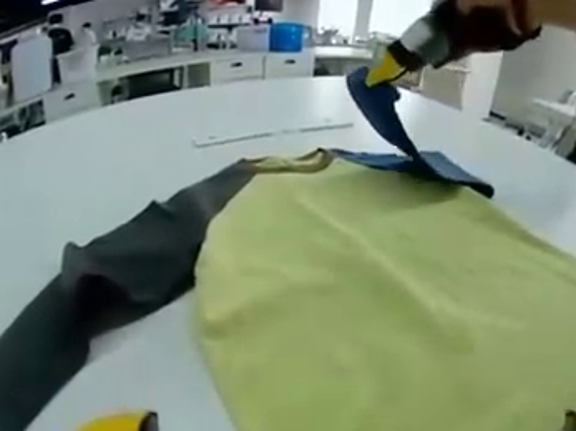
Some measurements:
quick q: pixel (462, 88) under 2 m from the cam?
no
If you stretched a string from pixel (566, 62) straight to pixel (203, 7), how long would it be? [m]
5.89 m
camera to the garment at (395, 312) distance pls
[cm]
23 cm
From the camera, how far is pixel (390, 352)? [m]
0.20 m
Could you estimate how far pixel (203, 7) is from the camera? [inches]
215 in
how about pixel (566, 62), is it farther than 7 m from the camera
no
